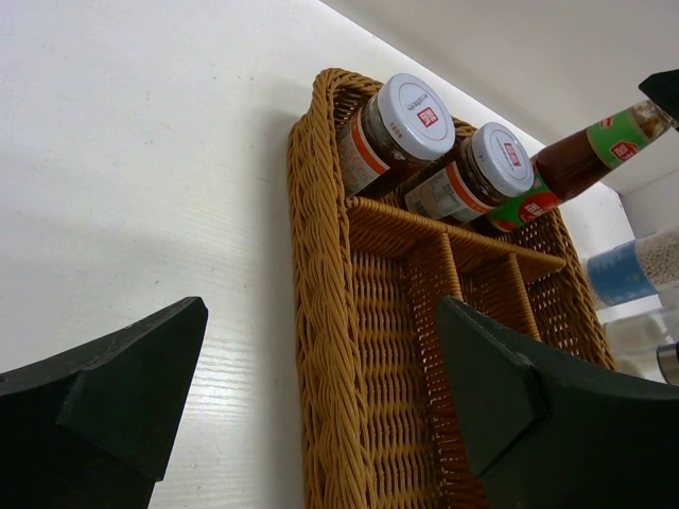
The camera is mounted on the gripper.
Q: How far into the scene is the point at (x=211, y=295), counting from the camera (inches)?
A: 10.0 in
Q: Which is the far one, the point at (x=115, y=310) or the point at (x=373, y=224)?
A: the point at (x=373, y=224)
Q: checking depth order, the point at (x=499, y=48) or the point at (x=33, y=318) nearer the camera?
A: the point at (x=33, y=318)
